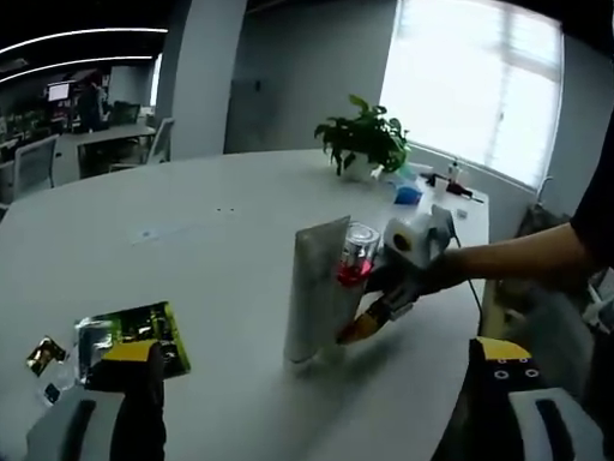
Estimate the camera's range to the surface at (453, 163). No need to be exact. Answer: That's 54in.
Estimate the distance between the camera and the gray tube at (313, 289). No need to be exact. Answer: Roughly 8in.
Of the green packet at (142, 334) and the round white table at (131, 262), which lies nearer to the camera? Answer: Closer: the green packet
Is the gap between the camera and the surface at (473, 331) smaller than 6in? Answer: Nope.
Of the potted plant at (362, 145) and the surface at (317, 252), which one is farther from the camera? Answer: That would be the potted plant at (362, 145).
